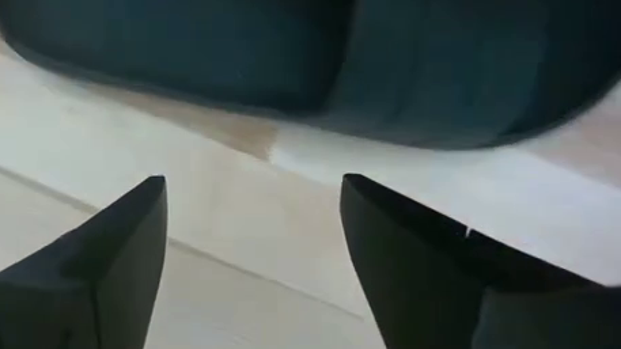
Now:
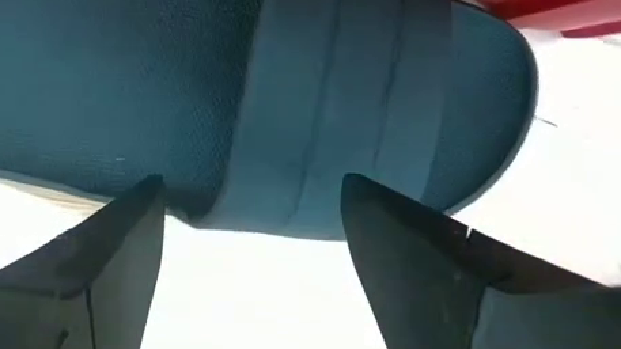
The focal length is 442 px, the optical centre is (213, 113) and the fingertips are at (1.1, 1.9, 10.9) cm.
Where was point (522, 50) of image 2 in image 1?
out of view
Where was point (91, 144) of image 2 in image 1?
[223, 64]
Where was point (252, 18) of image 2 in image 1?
out of view
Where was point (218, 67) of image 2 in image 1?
out of view
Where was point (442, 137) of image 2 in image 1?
[549, 49]
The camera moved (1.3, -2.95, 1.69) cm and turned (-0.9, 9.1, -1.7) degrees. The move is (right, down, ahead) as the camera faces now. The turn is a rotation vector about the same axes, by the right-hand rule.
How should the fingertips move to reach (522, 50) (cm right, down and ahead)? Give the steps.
Match in image 1: out of view, so can't triangulate
Depth ≈ 16.3 cm
Right of the camera = (x - centre x) × depth / focal length = (522 - 213) × 16.3 / 442 = 11.4 cm
Down from the camera = (y - centre y) × depth / focal length = (50 - 113) × 16.3 / 442 = -2.3 cm
From the fingertips = (right, down, depth) - fingertips = (11.4, -2.3, 16.3) - (1.1, 1.9, 10.9) = (10.3, -4.2, 5.4) cm
Would closing now pinch that exact spot? no
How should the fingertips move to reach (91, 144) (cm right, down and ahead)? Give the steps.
Match in image 1: (223, 64)
Lens distortion: small
Corrected for the turn = (223, 64) rotated by (0.9, -9.1, 1.7) degrees = (154, 56)
Shift in y = 56 - 144 = -88 px
Pixels from centre = 56 - 113 = -57 px
Depth = (focal length × move down - pixels from centre × move ahead) / shift = (442 × (-2.95) - (-57) × 1.69) / (-88) = (-1303.9 - (-96.33)) / (-88) = -1207.57 / (-88) = 13.7 cm
Right of the camera = (x - centre x) × depth / focal length = (91 - 213) × 13.7 / 442 = -3.8 cm
Down from the camera = (y - centre y) × depth / focal length = (144 - 113) × 13.7 / 442 = 1.0 cm
From the fingertips = (right, down, depth) - fingertips = (-3.8, 1.0, 13.7) - (1.1, 1.9, 10.9) = (-4.9, -0.9, 2.8) cm
Would closing now pinch that exact spot? no
